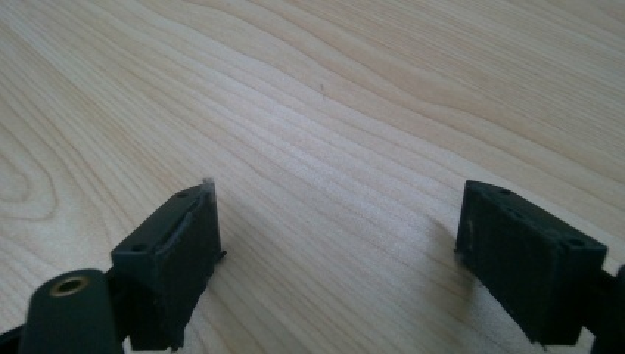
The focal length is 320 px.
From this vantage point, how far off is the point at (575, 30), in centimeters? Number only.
16.2
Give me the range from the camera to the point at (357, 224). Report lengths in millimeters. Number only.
111
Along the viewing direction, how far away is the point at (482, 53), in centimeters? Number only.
15.3
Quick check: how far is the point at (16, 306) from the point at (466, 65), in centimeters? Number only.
19.4
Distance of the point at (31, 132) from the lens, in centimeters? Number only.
12.9
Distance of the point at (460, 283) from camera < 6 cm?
Nope
